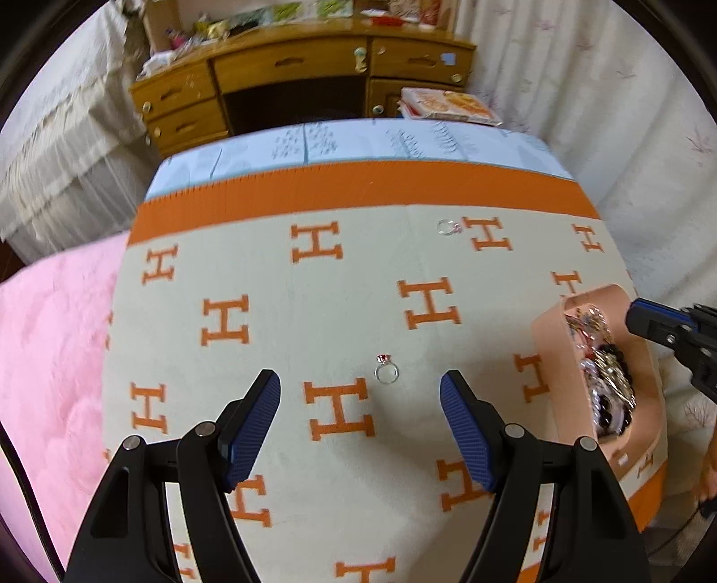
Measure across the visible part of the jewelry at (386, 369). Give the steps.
Physical span ~ 2.2 cm
Endpoints: (386, 354), (386, 384)
Span in the image = 384 - 354 = 30 px
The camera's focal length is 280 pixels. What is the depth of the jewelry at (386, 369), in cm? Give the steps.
Depth = focal length * physical span / span in the image = 280 * 2.2 / 30 = 20.5 cm
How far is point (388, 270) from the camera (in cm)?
23.5
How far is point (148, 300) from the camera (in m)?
0.221
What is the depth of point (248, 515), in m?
0.152
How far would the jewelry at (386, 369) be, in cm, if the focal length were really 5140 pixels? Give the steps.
Depth = focal length * physical span / span in the image = 5140 * 2.2 / 30 = 376.9 cm
